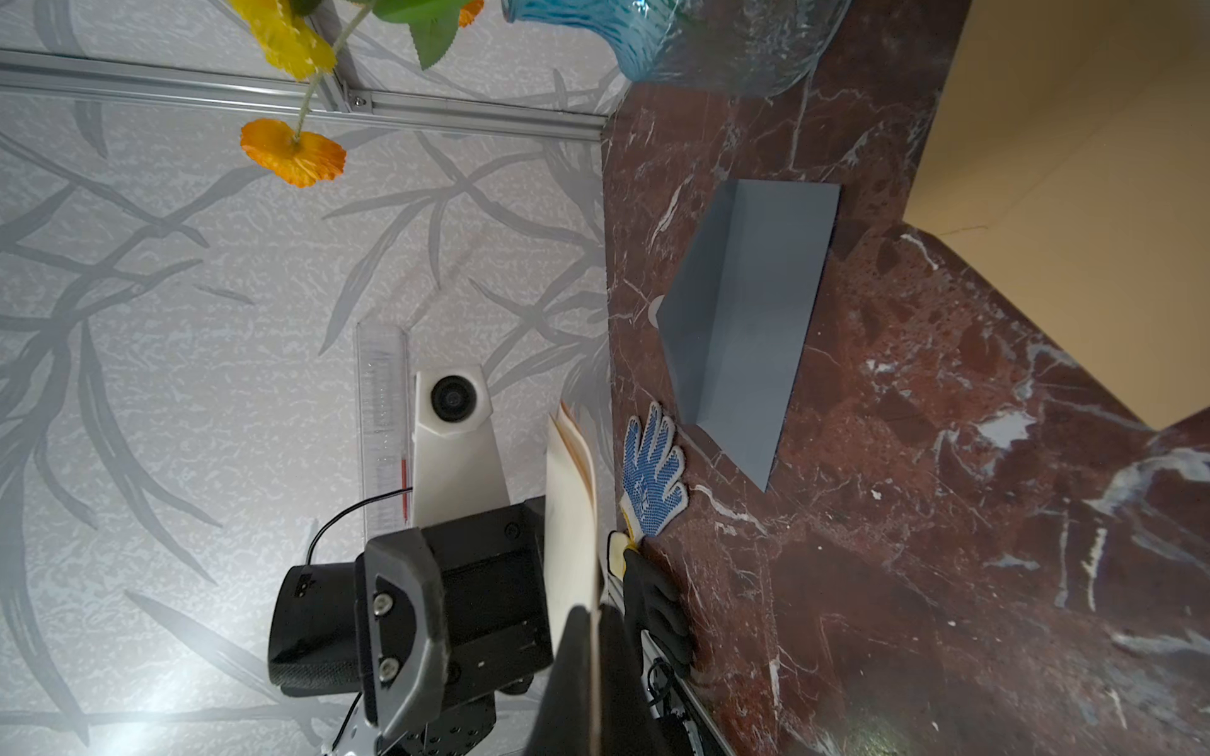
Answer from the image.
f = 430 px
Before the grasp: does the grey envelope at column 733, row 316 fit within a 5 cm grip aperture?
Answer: no
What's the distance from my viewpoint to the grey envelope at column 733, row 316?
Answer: 37.9 cm
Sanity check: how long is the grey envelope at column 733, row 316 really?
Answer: 21.6 cm
